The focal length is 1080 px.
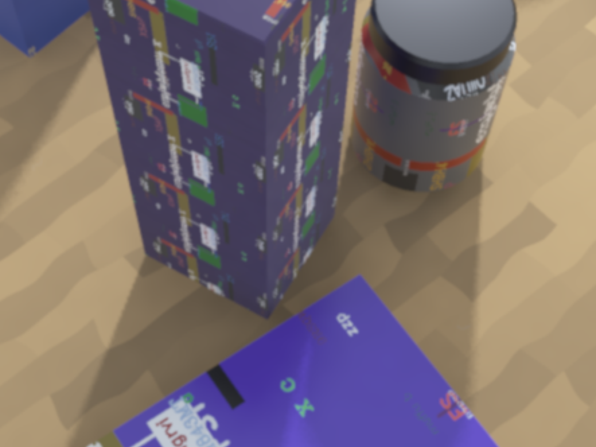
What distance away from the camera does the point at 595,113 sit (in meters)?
0.561

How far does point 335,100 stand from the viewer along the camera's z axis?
42.8 cm

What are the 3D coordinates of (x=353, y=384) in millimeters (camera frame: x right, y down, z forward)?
(24, 71, 474)

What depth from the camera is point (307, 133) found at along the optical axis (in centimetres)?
41.3

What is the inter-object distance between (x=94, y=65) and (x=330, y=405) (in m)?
0.226

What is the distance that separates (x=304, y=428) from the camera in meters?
0.464

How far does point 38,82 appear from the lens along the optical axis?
56.3 centimetres

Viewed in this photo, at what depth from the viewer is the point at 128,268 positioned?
0.512 metres

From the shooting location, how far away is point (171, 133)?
401mm

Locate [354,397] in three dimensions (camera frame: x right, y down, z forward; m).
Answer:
(0.025, 0.076, 0.471)

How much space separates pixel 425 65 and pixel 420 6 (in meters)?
0.030

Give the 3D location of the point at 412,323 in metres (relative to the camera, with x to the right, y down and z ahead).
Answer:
(0.053, 0.047, 0.501)

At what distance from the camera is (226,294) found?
0.501 m

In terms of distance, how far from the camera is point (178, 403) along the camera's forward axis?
1.536 ft
